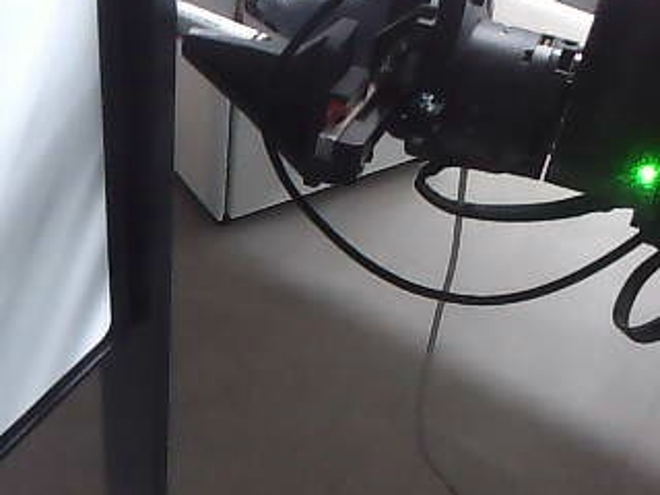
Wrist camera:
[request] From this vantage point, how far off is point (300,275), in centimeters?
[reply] Approximately 160.0cm.
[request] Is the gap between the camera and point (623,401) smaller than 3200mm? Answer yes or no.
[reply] yes
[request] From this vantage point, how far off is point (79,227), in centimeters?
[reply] Estimated at 45.4cm.
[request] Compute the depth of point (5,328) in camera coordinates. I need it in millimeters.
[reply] Point (5,328) sits about 430mm away.
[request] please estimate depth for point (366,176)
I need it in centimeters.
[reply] Its depth is about 182.9cm.
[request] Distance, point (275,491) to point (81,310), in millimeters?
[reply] Around 836mm.
